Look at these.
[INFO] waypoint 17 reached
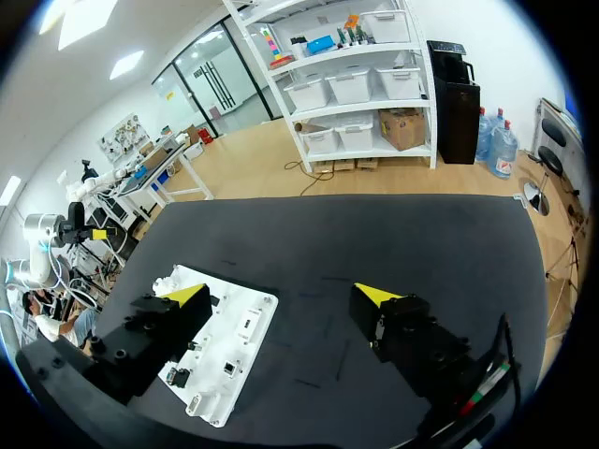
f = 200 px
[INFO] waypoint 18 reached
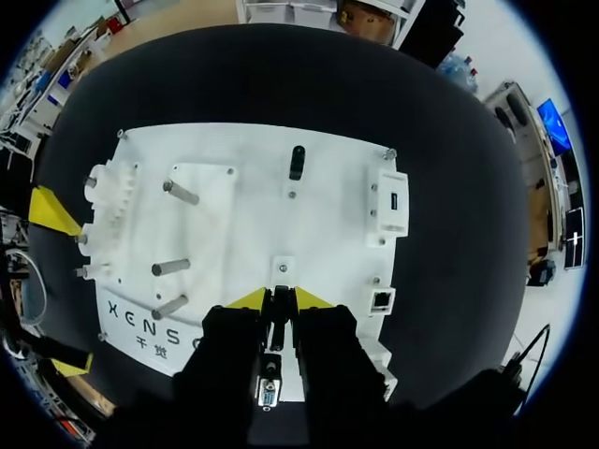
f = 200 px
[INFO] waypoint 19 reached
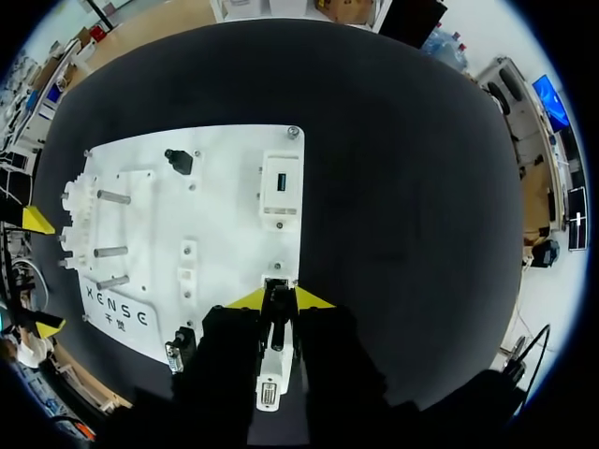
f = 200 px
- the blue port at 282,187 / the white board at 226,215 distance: 5.3 centimetres
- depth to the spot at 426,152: 16.6 centimetres
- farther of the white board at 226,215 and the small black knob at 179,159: the white board
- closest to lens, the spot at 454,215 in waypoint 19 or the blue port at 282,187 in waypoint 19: the blue port at 282,187 in waypoint 19
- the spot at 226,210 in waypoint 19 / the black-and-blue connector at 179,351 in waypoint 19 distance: 12.3 centimetres
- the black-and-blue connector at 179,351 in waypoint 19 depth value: 11.0 centimetres
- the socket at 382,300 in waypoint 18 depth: 12.7 centimetres
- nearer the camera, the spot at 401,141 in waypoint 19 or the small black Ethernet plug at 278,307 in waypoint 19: the small black Ethernet plug at 278,307 in waypoint 19
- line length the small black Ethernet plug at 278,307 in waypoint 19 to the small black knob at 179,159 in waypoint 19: 11.8 centimetres
